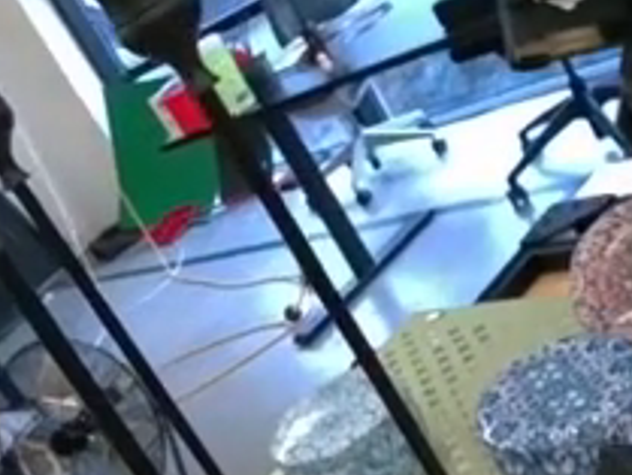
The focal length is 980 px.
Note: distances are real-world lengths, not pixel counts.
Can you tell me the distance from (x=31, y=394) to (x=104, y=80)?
2135 millimetres

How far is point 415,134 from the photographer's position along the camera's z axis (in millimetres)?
4319

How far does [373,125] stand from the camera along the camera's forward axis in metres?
4.396

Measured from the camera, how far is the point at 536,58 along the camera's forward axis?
386 millimetres

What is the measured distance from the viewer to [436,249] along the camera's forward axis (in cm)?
339.8

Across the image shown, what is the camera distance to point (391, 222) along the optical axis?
148.85 inches

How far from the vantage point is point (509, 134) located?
394.2 centimetres

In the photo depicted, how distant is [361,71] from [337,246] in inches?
49.76

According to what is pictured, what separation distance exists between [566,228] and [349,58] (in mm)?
1812

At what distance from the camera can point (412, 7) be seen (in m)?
2.699

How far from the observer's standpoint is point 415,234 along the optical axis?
3.624 m

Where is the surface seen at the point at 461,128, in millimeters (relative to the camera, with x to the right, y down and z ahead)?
(591, -449, 4260)

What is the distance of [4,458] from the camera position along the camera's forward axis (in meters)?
2.977

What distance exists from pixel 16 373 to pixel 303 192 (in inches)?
47.92

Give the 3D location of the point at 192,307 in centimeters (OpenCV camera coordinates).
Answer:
(-54.1, 30.1, 416.8)

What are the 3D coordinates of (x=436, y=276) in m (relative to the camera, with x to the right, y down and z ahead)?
(0.376, 0.131, 3.214)

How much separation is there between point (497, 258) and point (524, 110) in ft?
3.558
